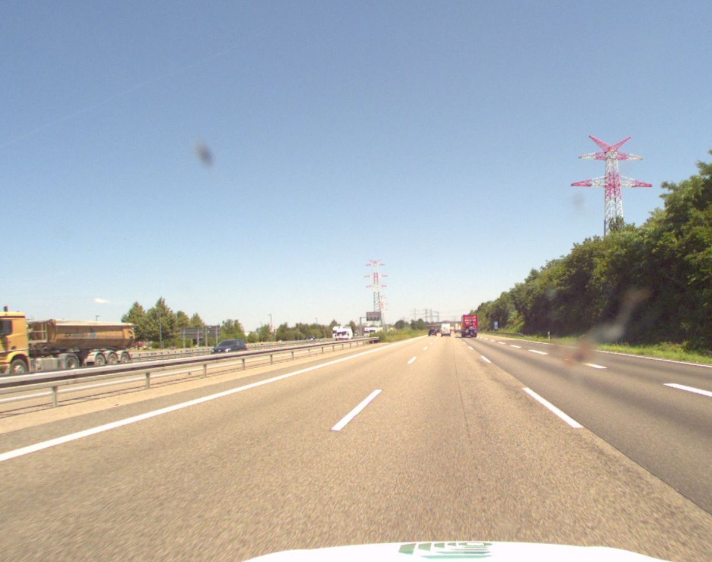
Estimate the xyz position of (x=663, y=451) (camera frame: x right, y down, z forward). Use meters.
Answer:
(3.78, 2.05, 6.45)

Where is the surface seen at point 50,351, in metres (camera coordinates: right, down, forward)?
(-15.91, 3.87, 33.35)

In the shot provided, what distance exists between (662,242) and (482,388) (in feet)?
84.1

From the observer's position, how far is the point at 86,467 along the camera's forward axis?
725cm

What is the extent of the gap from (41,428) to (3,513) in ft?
17.6

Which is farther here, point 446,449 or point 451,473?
point 446,449

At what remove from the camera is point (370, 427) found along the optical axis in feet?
30.3

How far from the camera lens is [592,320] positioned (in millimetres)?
56250

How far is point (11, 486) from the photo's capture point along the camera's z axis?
658 centimetres

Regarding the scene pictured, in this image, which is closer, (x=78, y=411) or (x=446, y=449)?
(x=446, y=449)

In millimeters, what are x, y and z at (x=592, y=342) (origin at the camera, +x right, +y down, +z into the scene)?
(18958, 4829, 43216)

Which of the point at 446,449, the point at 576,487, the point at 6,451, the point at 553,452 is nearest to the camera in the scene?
the point at 576,487

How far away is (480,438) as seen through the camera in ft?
25.7

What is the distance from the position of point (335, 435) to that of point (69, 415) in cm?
652

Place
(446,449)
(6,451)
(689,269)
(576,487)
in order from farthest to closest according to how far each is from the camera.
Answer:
1. (689,269)
2. (6,451)
3. (446,449)
4. (576,487)

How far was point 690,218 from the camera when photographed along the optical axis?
3566 cm

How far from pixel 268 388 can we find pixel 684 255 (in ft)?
90.7

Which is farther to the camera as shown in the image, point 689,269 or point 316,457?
point 689,269

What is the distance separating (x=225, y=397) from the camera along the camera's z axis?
1449 cm

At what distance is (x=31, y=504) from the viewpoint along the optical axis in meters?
5.70

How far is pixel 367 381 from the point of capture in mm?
17930

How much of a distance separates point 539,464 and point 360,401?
680 centimetres

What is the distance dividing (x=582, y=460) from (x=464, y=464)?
138cm
